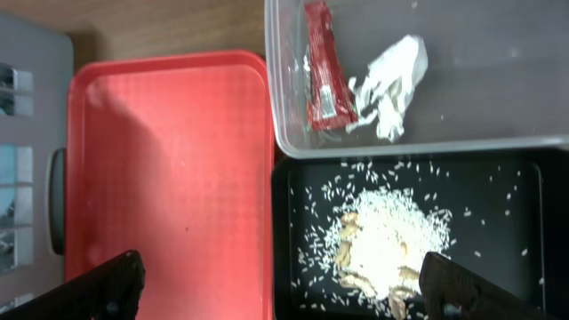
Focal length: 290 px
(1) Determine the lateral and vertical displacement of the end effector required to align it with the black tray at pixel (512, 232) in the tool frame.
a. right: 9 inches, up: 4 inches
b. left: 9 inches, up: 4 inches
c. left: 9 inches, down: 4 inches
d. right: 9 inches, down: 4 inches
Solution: d. right: 9 inches, down: 4 inches
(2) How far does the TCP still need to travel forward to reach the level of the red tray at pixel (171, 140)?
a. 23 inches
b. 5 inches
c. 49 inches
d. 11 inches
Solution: d. 11 inches
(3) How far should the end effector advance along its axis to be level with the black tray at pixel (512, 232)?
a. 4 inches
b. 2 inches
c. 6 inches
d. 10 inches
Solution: c. 6 inches
